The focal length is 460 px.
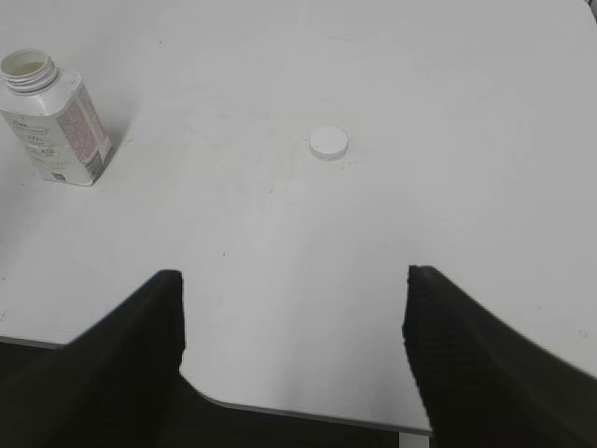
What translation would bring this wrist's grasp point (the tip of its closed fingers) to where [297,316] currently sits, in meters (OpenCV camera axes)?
(-0.002, 0.063, 0.248)

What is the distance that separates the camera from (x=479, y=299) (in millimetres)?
377

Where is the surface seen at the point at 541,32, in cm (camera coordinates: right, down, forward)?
(31.1, -22.6, 59.6)

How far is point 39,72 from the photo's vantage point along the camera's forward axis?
1.189 ft

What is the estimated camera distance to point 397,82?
53.9 centimetres

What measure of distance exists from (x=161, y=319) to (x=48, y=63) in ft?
1.133

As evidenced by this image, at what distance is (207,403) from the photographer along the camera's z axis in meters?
0.338

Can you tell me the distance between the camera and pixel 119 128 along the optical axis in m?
0.496

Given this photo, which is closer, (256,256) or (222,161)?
(256,256)

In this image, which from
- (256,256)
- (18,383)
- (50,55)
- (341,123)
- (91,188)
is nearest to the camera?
(18,383)

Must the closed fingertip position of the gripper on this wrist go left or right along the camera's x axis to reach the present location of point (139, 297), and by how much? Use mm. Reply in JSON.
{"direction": "left", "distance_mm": 34}

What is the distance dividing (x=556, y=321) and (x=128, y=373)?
14.57 inches

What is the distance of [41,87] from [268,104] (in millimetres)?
228

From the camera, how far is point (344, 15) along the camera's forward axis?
0.619m

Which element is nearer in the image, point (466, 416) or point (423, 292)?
point (466, 416)

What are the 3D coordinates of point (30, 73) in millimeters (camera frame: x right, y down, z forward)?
(-211, -105, 361)

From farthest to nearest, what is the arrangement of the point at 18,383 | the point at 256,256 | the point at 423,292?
the point at 256,256 → the point at 423,292 → the point at 18,383

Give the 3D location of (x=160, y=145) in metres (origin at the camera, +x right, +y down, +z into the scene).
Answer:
(-0.147, -0.065, 0.482)

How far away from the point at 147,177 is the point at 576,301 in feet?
1.306

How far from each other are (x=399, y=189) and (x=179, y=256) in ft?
0.707

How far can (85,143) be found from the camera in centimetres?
41.9

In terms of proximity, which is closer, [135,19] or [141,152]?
[141,152]

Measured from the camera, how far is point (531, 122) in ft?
1.633

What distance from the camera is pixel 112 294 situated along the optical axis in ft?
1.250

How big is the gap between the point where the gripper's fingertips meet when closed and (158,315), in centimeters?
3.7

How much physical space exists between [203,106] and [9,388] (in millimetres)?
473

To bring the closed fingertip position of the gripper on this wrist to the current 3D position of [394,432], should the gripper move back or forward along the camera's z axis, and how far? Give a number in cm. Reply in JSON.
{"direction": "forward", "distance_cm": 20.4}
